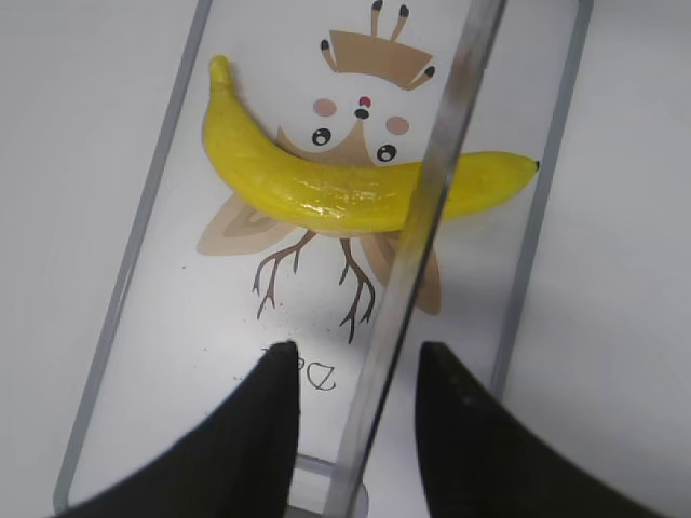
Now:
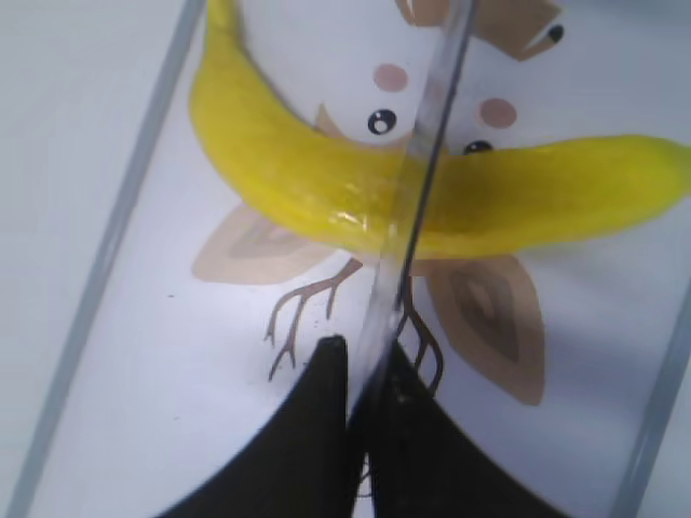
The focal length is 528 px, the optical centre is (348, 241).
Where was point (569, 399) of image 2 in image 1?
[458, 310]
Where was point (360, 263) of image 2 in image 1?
[314, 233]
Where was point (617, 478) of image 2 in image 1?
[493, 359]
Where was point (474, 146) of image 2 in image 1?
[383, 148]
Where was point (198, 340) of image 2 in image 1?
[206, 295]
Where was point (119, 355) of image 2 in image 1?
[150, 311]
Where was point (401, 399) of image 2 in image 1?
on the gripper
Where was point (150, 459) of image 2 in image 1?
[178, 382]
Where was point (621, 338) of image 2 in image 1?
[488, 267]
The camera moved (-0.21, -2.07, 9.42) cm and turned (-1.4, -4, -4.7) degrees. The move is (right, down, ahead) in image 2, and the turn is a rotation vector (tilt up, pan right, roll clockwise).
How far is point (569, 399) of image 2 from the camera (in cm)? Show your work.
In image 1: (458, 310)
Lens distortion: small
With the camera's turn undone = (458, 310) rotated by (1.4, 4, 4.7) degrees = (491, 308)
Disparity in y = 308 - 399 = -91 px
Pixels from centre = 308 - 241 = 67 px
Depth = (focal length * move down - pixels from centre * move ahead) / disparity = (528 * (-2.07) - 67 * 9.42) / (-91) = (-1092.96 - 631.14) / (-91) = -1724.1 / (-91) = 18.9 cm
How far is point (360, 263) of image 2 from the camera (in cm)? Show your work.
In image 1: (314, 233)
Lens distortion: small
With the camera's turn undone = (314, 233) rotated by (1.4, 4, 4.7) degrees = (352, 219)
Disparity in y = 219 - 263 = -44 px
Pixels from centre = 219 - 241 = -22 px
Depth = (focal length * move down - pixels from centre * move ahead) / disparity = (528 * (-2.07) - (-22) * 9.42) / (-44) = (-1092.96 - (-207.24)) / (-44) = -885.72 / (-44) = 20.1 cm
